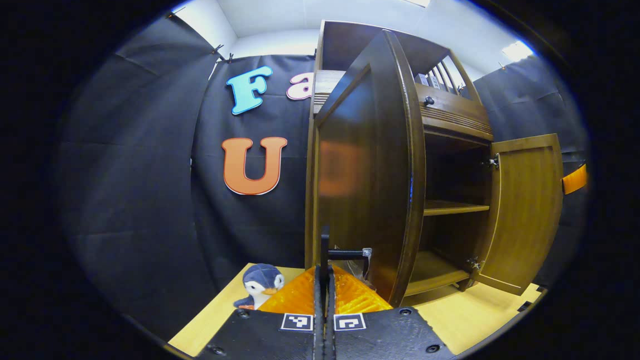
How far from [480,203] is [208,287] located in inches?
47.33

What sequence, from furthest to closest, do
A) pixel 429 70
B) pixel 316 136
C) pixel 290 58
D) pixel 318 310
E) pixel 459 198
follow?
pixel 290 58 > pixel 429 70 > pixel 459 198 > pixel 316 136 > pixel 318 310

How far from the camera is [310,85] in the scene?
812 millimetres

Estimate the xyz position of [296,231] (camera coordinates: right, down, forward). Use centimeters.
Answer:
(-10.7, 26.1, 76.9)

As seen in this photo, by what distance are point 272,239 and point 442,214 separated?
0.69m

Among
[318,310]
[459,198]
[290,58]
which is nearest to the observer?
[318,310]

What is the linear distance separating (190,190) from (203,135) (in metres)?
0.31

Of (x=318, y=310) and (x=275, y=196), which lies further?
(x=275, y=196)

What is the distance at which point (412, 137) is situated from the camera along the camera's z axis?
11.2 cm

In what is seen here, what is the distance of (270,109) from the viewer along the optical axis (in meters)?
0.79

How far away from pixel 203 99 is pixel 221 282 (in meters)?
1.11

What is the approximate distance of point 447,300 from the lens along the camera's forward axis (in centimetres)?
33.6

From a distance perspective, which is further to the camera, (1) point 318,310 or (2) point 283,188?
(2) point 283,188

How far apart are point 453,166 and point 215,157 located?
3.344 ft

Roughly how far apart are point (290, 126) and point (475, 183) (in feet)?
2.61

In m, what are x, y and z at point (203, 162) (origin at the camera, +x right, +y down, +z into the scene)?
(-0.550, -0.102, 0.712)

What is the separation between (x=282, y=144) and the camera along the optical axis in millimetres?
780

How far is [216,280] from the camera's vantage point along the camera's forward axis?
0.70 metres

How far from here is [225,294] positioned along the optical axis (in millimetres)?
395

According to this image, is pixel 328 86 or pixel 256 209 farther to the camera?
pixel 256 209

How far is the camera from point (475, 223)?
1.297ft

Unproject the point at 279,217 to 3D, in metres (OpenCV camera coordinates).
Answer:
(-0.182, 0.187, 0.763)

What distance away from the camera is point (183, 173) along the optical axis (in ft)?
1.99
